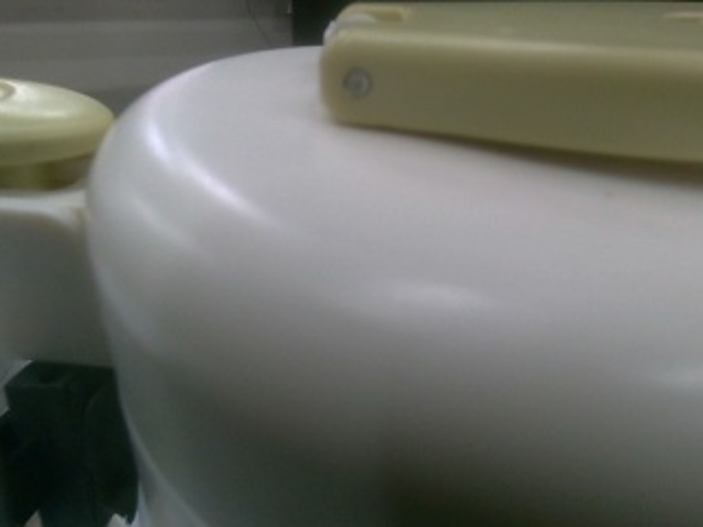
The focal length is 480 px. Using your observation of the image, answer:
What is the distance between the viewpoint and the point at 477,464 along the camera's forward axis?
4.3 cm

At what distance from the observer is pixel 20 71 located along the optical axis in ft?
3.624

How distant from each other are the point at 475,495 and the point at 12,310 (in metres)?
0.066

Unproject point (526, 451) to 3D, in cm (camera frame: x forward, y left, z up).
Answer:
(4.2, -1.6, -1.7)

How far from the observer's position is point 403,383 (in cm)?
4.4

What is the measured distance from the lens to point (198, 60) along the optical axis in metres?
1.305

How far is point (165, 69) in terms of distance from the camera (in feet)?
4.174

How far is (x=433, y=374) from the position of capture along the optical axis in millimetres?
44

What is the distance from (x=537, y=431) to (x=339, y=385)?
0.018 meters

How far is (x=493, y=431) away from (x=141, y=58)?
4.659 ft

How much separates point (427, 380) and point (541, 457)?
0.039 ft

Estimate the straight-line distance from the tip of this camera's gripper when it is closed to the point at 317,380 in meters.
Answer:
0.069

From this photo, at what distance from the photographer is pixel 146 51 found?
1.229 meters

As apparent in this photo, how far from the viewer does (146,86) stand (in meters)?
1.269

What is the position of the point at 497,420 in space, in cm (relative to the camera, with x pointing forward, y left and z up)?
(4.2, -1.3, -1.4)

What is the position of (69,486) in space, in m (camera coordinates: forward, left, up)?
(0.067, 0.040, -0.031)

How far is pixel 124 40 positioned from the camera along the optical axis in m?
1.192

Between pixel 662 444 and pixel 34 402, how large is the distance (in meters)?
0.075

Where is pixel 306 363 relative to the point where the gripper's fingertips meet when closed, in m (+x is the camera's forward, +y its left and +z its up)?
(-0.066, 0.017, -0.003)
